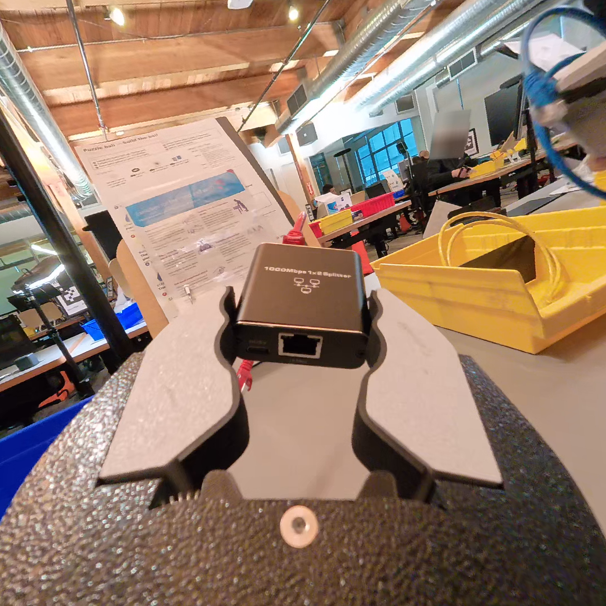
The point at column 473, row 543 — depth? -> Seen from the camera, the point at column 473, row 543 lies at a depth of 4.6 centimetres.
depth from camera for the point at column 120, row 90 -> From the lens, the point at column 120, row 90 is about 446.4 centimetres away.
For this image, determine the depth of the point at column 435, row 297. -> The depth of the point at column 435, row 297 is 43.5 centimetres.
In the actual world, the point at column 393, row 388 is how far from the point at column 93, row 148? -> The direct distance between the point at column 393, row 388 and the point at column 93, row 148 works out to 74.0 centimetres.
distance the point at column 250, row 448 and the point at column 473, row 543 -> distance from the point at column 250, row 448 to the point at column 473, row 543 is roughly 33.9 centimetres
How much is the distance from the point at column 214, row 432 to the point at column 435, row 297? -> The real-world distance between the point at column 214, row 432 and the point at column 435, row 297 is approximately 42.3 centimetres.
